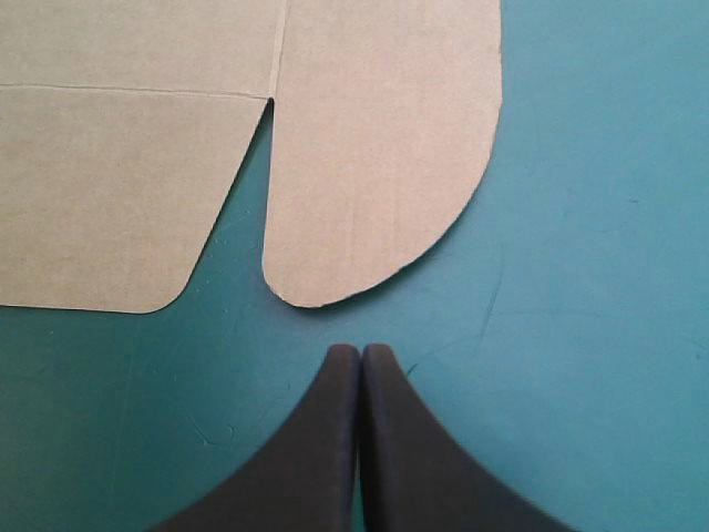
How far is point (694,172) from point (567,490)?
[A] 20 cm
[B] 13 cm
-> [B] 13 cm
distance from camera to point (694,172)?
[A] 12 cm
[B] 22 cm
-> [B] 22 cm
Estimate the distance from the camera to point (701,497).
[A] 33 cm
[B] 58 cm
[C] 10 cm
[D] 18 cm
-> [D] 18 cm
how far away is point (646,305) from the camera in this shot
[A] 14 cm
[B] 28 cm
[C] 20 cm
[D] 39 cm
-> [C] 20 cm
How far away does point (314,361) sit from the point where this was shot?
[A] 13 cm
[B] 8 cm
[C] 20 cm
-> [C] 20 cm
How far back is point (325,122) relative to point (567,490), as seen by the camera?
[A] 7 cm
[B] 4 cm
-> [B] 4 cm
Estimate the distance that separates point (646,305) and point (314,361).
[A] 12 cm
[B] 7 cm
-> [A] 12 cm
